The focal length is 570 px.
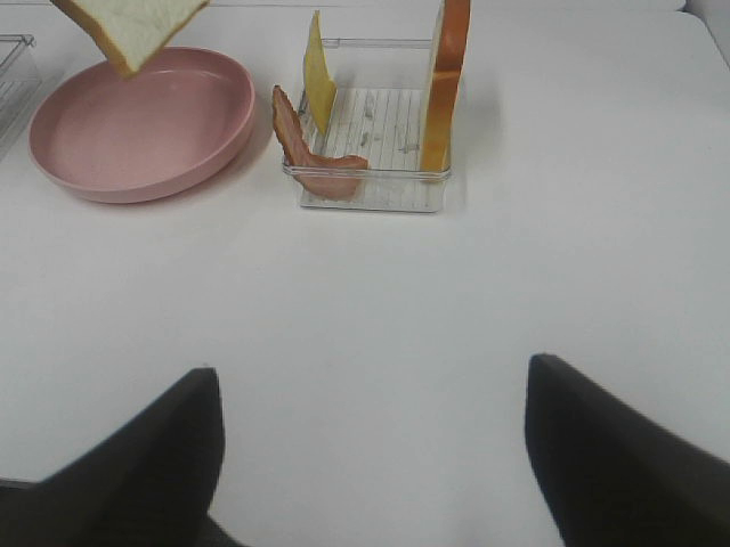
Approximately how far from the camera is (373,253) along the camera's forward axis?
447 mm

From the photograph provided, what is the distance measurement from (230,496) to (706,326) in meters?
0.329

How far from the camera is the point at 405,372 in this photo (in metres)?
0.380

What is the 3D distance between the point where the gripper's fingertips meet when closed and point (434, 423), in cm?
25.2

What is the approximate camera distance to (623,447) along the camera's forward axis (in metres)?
0.082

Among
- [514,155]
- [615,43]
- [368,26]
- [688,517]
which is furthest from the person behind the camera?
[368,26]

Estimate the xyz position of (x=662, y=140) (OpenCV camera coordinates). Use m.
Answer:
(0.265, -0.100, 0.513)

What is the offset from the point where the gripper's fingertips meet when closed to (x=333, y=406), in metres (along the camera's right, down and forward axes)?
(-0.020, 0.068, 0.247)

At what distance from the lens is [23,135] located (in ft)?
1.838

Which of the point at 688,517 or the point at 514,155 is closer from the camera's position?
the point at 688,517

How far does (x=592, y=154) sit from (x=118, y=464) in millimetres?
500

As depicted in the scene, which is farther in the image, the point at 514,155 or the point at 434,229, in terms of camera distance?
the point at 514,155

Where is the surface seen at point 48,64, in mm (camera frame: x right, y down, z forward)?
(-348, -207, 634)

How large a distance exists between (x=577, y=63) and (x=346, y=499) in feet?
1.597

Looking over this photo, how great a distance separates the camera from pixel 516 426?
35.3 cm

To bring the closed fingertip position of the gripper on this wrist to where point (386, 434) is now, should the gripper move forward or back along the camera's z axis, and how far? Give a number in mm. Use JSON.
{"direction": "forward", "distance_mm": 234}

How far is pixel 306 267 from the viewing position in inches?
17.36

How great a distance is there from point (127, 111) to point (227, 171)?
137 mm

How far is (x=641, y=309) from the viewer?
0.403 meters

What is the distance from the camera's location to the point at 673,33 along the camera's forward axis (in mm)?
620

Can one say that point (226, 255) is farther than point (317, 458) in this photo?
Yes

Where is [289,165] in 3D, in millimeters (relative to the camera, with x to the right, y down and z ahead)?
(-60, -68, 450)

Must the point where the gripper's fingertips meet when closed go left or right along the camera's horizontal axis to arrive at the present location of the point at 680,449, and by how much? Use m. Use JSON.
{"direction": "right", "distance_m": 0.044}

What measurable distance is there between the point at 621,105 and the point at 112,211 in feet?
1.557

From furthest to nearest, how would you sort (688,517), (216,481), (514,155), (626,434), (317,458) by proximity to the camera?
(514,155) → (317,458) → (216,481) → (626,434) → (688,517)

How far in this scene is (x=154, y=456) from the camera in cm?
8.6

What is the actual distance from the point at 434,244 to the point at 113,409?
0.255 meters
